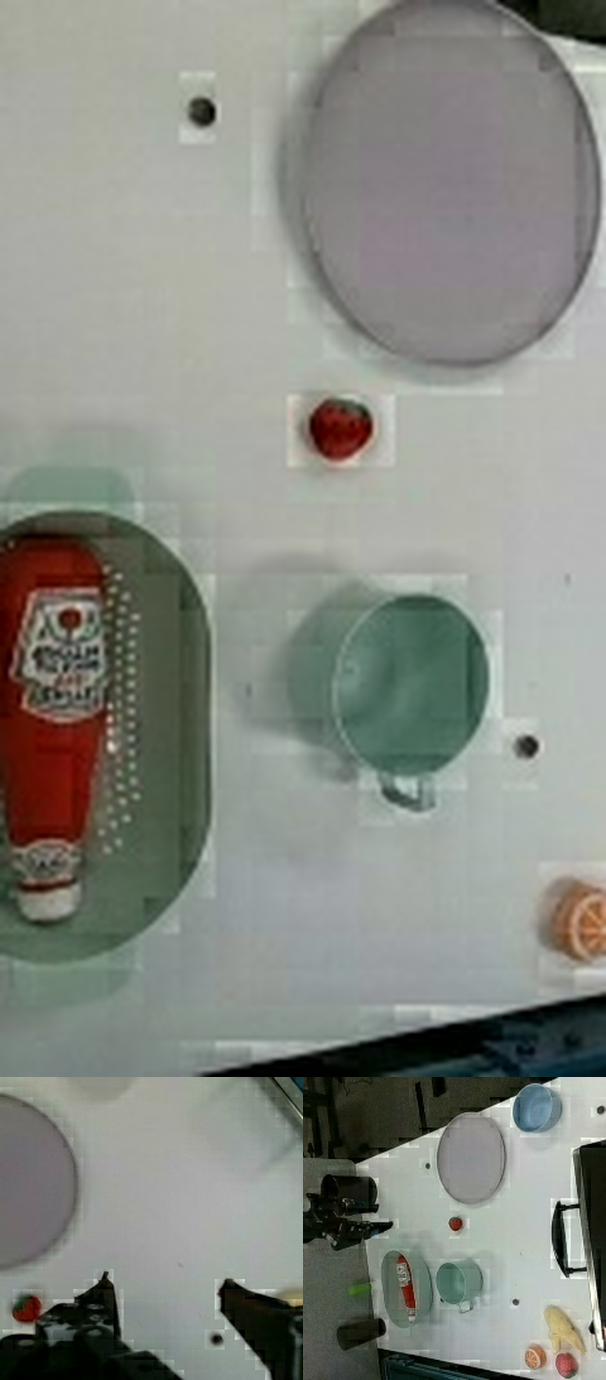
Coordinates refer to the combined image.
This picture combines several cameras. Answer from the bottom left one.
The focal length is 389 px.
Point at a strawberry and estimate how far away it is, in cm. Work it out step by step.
Location: (28, 1307)
Edges: (12, 1309), (40, 1309)
Size in the image = 40 - 12 = 28 px
Real size ~ 4.0 cm
Distance from the camera = focal length * real size / size in the image = 389 * 4.0 / 28 = 55.6 cm
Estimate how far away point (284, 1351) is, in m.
0.127
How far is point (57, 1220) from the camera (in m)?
0.539
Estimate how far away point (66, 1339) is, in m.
0.111
